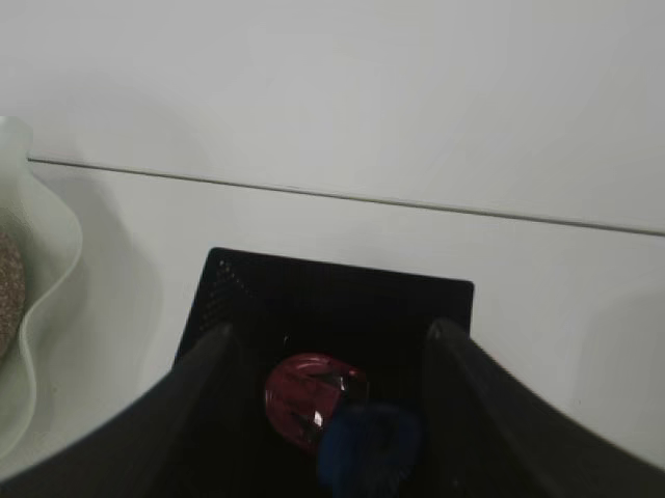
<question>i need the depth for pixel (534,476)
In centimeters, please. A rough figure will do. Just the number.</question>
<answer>6</answer>
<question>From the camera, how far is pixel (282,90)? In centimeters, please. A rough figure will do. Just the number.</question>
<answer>30</answer>
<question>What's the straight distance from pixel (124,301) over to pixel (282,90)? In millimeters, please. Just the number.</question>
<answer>145</answer>
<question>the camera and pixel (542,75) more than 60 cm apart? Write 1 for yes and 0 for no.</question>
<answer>0</answer>
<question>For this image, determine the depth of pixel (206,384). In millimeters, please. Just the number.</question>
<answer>91</answer>
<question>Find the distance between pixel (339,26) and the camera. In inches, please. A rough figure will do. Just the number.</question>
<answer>12</answer>
